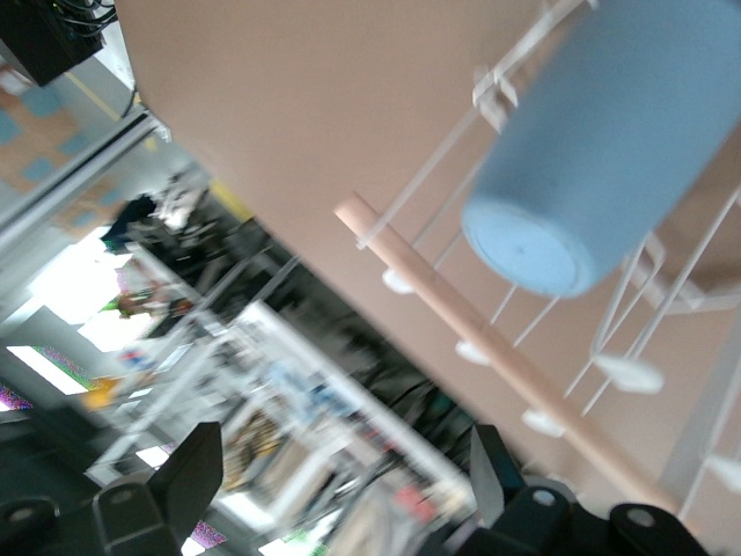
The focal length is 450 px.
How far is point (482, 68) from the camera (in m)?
0.31
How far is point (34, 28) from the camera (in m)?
0.61
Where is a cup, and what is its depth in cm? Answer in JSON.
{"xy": [602, 145], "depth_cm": 13.6}
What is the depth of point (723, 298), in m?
0.32
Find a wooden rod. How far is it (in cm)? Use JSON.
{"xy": [488, 353], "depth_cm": 21.1}
